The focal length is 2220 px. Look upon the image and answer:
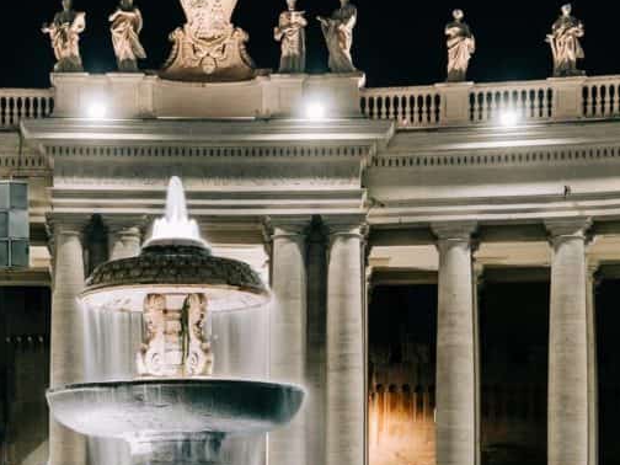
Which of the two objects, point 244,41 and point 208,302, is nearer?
point 208,302

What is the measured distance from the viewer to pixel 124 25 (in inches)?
2689

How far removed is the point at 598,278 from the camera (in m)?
74.6

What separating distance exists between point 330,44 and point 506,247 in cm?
872

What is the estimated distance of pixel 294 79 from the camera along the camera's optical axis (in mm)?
67863

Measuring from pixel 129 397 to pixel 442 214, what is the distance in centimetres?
2711

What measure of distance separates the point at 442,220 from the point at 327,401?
660cm

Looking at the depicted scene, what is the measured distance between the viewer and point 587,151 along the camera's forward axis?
220 ft

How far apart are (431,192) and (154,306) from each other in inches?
965

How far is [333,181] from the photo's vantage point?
6702 centimetres

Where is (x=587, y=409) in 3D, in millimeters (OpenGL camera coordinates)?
(8336, -5314, -67369)

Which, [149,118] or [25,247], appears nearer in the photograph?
[25,247]

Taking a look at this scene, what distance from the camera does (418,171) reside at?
224 ft

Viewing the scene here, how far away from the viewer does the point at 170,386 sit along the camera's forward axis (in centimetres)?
4180

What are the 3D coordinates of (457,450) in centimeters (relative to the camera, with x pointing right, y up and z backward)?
(443, -658, -6728)

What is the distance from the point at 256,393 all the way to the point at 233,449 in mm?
23337

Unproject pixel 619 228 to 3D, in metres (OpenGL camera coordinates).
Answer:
(9.33, 0.13, -67.72)

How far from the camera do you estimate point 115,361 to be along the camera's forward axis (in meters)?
65.4

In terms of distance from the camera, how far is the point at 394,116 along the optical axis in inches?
2737

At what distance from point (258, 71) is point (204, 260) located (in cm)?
2528

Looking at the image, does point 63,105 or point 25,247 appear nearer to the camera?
point 25,247
